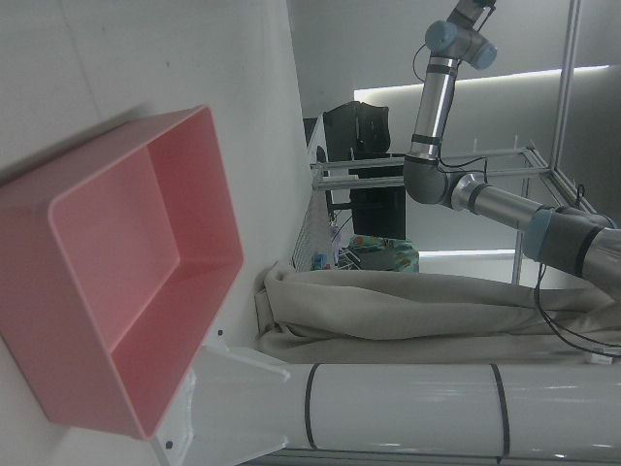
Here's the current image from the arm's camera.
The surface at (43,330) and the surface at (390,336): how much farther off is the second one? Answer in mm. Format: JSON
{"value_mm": 641}
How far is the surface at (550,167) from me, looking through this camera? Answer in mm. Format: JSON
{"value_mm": 1641}
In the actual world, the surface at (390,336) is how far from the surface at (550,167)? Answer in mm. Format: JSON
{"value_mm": 1060}
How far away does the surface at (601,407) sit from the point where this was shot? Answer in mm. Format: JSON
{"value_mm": 563}
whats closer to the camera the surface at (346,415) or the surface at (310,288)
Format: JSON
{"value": "surface at (346,415)"}
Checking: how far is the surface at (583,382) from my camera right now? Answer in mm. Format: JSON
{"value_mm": 586}
